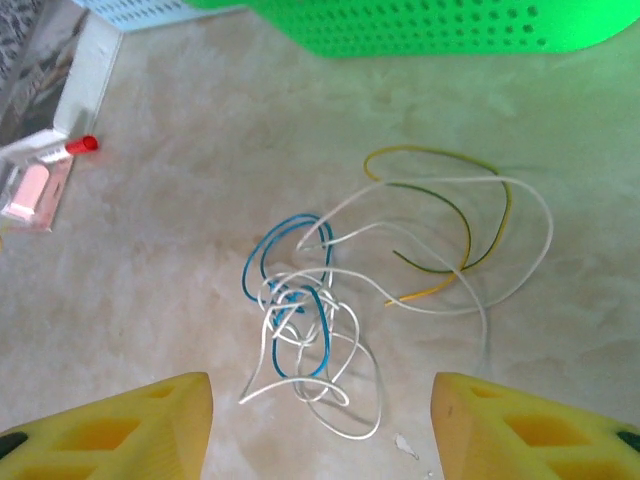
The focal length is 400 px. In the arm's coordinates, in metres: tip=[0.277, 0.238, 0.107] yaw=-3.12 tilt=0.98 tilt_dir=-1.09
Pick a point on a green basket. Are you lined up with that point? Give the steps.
Green basket: at (332, 27)
Spot straight below the gripper: (443, 397)
Gap right in the image: about -0.022 m
Gap up in the image: about 0.184 m
Image right, in the arm's axes = (cos(yaw), sin(yaw)) = (cos(-3.12), sin(-3.12)) = (-1.000, -0.022)
Image up, in the arm's axes = (-sin(yaw), cos(yaw)) = (0.022, -1.000)
Move = gap right * image right + gap up * image up = -0.022 * (-1.000, -0.022) + 0.184 * (0.022, -1.000) = (0.026, -0.184) m
Goal = tip + move = (0.277, 0.238) + (0.026, -0.184) = (0.303, 0.054) m
Distance to move = sqrt(0.026^2 + (-0.184)^2) = 0.186 m
Lined up (within 0.02 m)? 0.186 >= 0.02, so no
